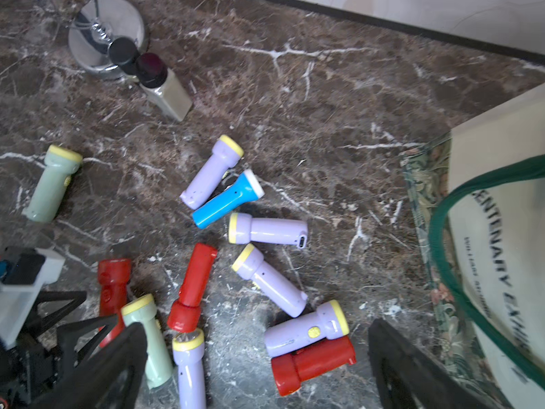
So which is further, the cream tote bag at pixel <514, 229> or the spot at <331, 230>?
The spot at <331, 230>
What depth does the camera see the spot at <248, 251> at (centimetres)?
33.7 cm
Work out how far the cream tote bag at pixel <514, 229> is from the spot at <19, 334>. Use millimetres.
492 mm
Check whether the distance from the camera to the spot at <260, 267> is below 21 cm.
No
